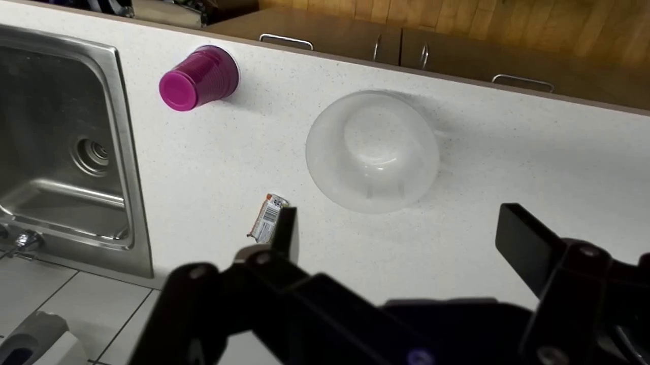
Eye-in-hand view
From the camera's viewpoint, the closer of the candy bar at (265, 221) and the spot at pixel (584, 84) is the candy bar at (265, 221).
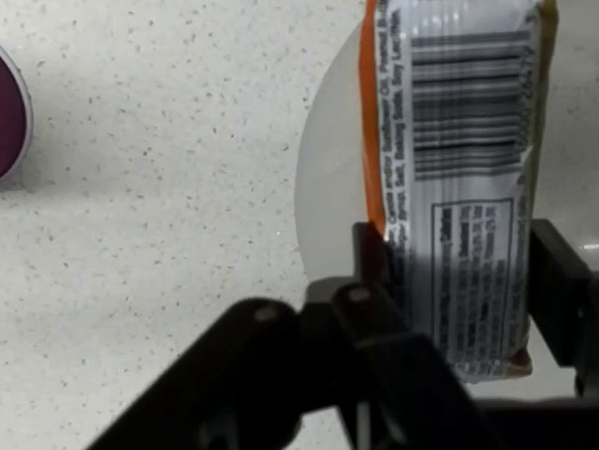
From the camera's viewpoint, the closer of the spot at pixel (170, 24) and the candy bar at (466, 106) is the candy bar at (466, 106).
